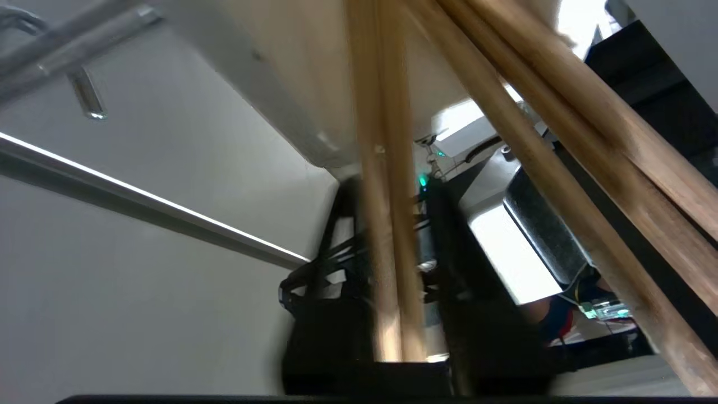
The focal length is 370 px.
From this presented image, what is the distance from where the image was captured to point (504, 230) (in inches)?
11.60

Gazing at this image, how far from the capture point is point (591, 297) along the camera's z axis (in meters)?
0.348

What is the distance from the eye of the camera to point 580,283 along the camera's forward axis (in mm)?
344

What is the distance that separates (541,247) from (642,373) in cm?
94.1

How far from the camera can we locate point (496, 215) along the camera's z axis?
0.284 metres

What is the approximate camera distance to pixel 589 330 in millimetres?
1185

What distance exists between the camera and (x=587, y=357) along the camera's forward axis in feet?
3.786

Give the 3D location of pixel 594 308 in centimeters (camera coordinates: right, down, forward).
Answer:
(23.0, 9.7, 35.1)

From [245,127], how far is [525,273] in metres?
0.590

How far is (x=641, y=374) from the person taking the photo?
0.932 metres

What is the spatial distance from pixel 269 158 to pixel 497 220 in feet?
1.893

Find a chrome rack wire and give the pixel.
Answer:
(68, 51)

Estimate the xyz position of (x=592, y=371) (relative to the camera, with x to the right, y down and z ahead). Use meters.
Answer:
(0.697, 0.487, 1.076)

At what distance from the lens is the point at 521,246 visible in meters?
0.304

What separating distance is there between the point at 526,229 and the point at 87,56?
50.4 centimetres
